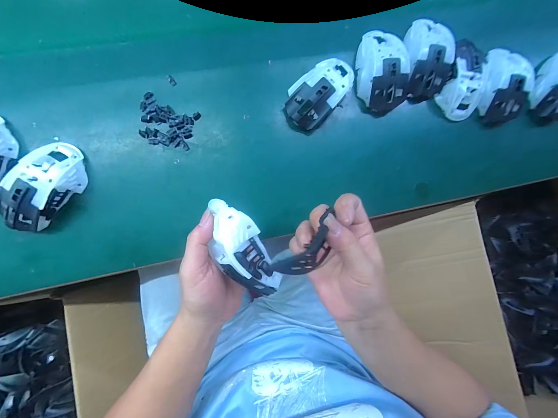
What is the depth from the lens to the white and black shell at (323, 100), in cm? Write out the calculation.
Edge pixels: (290, 123), (348, 64)
Actual size across the line of sight: about 11.7 cm
Size in the image = sqrt((348 - 290)^2 + (123 - 64)^2) = 83 px
Focal length: about 240 px
Depth = focal length * actual size / size in the image = 240 * 11.7 / 83 = 33.8 cm
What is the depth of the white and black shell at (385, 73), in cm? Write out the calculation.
Edge pixels: (379, 30), (379, 116)
Actual size across the line of sight: about 12.5 cm
Size in the image = 116 - 30 = 86 px
Depth = focal length * actual size / size in the image = 240 * 12.5 / 86 = 34.9 cm
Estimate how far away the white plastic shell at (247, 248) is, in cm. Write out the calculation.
Edge pixels: (213, 198), (261, 295)
Actual size across the line of sight: about 10.5 cm
Size in the image = sqrt((261 - 213)^2 + (295 - 198)^2) = 108 px
Depth = focal length * actual size / size in the image = 240 * 10.5 / 108 = 23.3 cm
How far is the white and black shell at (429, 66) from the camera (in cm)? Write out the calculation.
Edge pixels: (424, 18), (429, 99)
Actual size across the line of sight: about 12.2 cm
Size in the image = sqrt((429 - 424)^2 + (99 - 18)^2) = 81 px
Depth = focal length * actual size / size in the image = 240 * 12.2 / 81 = 36.1 cm
